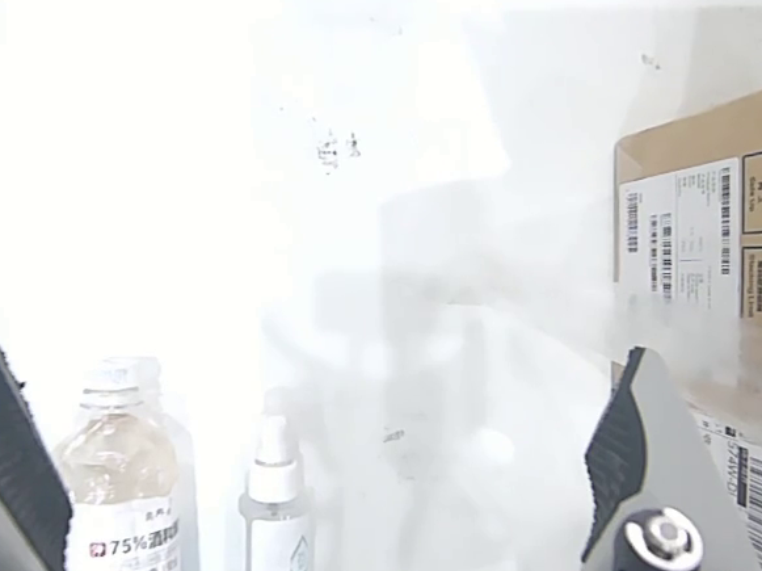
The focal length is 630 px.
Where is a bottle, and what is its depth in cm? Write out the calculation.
Pixel: (273, 507)
Opposite edges: (244, 543), (313, 542)
Size in the image = sqrt((313 - 244)^2 + (543 - 542)^2) = 69 px
True size: about 3.7 cm
Depth = focal length * true size / size in the image = 630 * 3.7 / 69 = 33.8 cm
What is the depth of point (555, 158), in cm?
35.7
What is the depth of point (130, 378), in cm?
31.6
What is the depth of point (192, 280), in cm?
35.0
